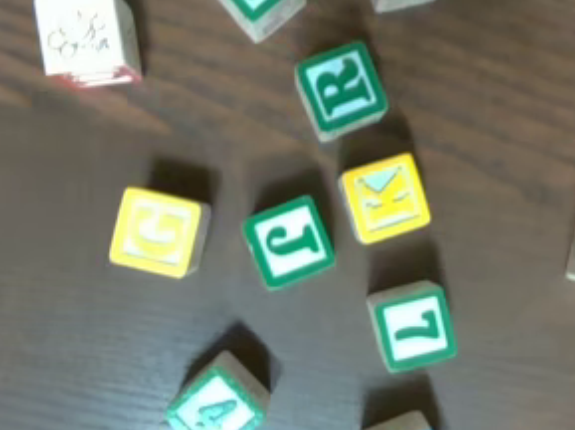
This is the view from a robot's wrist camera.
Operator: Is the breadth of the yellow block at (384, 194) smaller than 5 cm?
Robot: yes
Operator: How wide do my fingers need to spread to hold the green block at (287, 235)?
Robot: 2.9 cm
